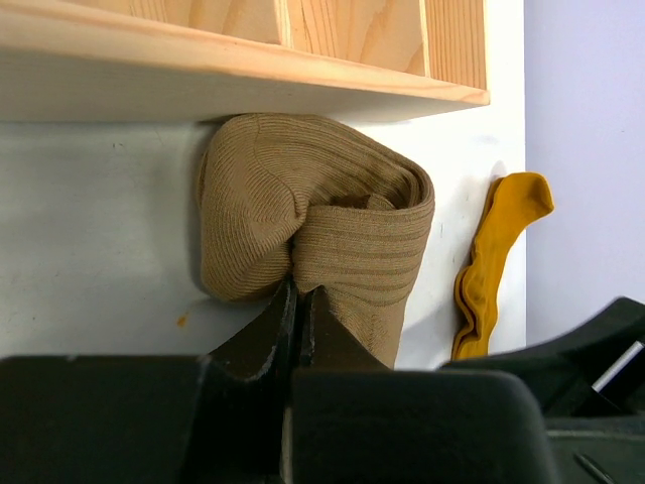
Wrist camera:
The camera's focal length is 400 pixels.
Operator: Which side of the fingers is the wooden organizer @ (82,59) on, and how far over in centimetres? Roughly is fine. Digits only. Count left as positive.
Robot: 3
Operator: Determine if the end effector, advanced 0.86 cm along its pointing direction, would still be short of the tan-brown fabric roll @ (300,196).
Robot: Yes.
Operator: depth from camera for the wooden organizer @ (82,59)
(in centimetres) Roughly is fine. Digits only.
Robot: 6
